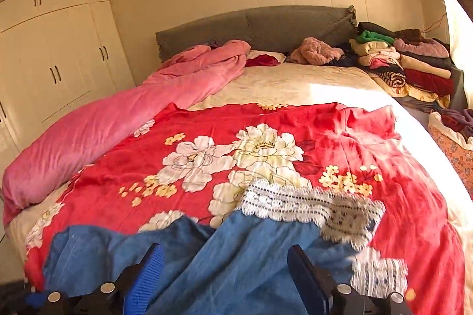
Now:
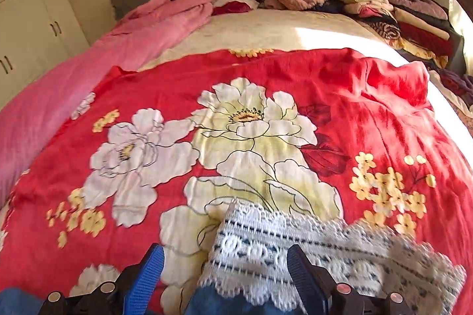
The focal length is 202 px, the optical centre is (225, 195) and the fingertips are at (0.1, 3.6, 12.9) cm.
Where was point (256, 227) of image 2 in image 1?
[263, 188]
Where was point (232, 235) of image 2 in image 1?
[252, 191]
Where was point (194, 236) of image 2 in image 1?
[232, 195]
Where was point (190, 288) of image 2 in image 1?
[228, 214]
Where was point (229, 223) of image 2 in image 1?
[251, 186]
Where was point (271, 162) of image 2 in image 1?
[275, 167]
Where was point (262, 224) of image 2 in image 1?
[266, 187]
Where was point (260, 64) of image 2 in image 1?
[276, 115]
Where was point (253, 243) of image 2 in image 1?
[262, 195]
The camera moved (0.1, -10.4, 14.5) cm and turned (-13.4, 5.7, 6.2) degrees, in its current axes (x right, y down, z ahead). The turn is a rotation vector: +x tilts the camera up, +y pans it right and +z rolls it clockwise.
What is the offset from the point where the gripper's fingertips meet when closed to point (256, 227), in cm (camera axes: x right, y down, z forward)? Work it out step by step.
In image 1: (263, 188)
Lens distortion: small
Corrected for the turn = (263, 188) rotated by (13.4, -5.7, -6.2) degrees = (240, 137)
Disparity in y = 137 − 227 = -90 px
Pixels from centre = 137 − 195 = -58 px
Depth = (focal length × move down − pixels from centre × move ahead) / disparity = (202 × (-10.4) − (-58) × 14.5) / (-90) = (-2100.8 − (-841)) / (-90) = -1259.8 / (-90) = 14.0 cm
Right of the camera = (x − centre x) × depth / focal length = (256 − 225) × 14.0 / 202 = 2.1 cm
Down from the camera = (y − centre y) × depth / focal length = (227 − 195) × 14.0 / 202 = 2.2 cm
Offset = (right, down, depth) − fingertips = (2.1, 2.2, 14.0) − (0.1, 3.6, 12.9) = (2.0, -1.4, 1.1) cm
Between the fingers? maybe
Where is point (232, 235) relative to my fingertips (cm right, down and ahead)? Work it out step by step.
In image 1: (252, 191)
Lens distortion: small
Corrected for the turn = (252, 191) rotated by (13.4, -5.7, -6.2) degrees = (229, 141)
Disparity in y = 141 − 235 = -94 px
Pixels from centre = 141 − 195 = -54 px
Depth = (focal length × move down − pixels from centre × move ahead) / disparity = (202 × (-10.4) − (-54) × 14.5) / (-94) = (-2100.8 − (-783)) / (-94) = -1317.8 / (-94) = 14.0 cm
Right of the camera = (x − centre x) × depth / focal length = (232 − 225) × 14.0 / 202 = 0.5 cm
Down from the camera = (y − centre y) × depth / focal length = (235 − 195) × 14.0 / 202 = 2.8 cm
Offset = (right, down, depth) − fingertips = (0.5, 2.8, 14.0) − (0.1, 3.6, 12.9) = (0.4, -0.8, 1.1) cm
Between the fingers? maybe
